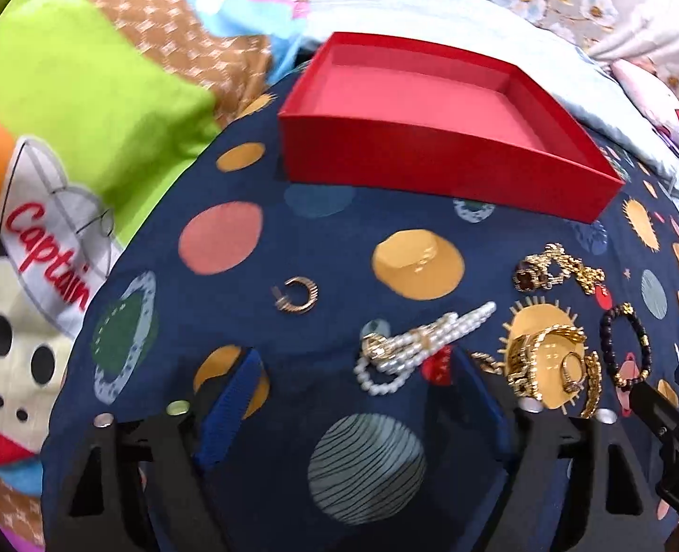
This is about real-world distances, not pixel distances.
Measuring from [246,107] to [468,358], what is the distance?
28.5cm

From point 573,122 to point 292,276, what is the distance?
275 mm

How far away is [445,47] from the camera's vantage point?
0.25 metres

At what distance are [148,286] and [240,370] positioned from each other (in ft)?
0.29

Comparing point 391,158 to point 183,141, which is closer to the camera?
point 391,158

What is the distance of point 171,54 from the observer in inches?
6.77

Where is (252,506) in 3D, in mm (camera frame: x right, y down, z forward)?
(-36, 93, 86)

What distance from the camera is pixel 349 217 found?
0.527 feet

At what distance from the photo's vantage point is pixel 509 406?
6.8 cm

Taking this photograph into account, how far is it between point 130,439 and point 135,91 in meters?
0.21

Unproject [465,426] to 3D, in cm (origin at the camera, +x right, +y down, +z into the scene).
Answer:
(5.4, 6.6, 10.6)

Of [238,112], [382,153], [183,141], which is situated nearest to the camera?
[382,153]

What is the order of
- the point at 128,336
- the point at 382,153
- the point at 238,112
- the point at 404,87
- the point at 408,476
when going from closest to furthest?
the point at 408,476 → the point at 128,336 → the point at 382,153 → the point at 238,112 → the point at 404,87

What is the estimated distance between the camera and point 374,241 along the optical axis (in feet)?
0.50

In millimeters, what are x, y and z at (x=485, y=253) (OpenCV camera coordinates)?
(83, -13, 152)

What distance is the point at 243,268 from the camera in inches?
5.59

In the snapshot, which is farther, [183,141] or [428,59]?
[428,59]

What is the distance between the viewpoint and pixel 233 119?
23.5 centimetres

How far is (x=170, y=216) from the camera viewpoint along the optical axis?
16.2cm

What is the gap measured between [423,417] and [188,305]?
12.1 centimetres

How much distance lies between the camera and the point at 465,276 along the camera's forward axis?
143 millimetres

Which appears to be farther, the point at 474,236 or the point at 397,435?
the point at 474,236

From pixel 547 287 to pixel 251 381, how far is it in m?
0.17
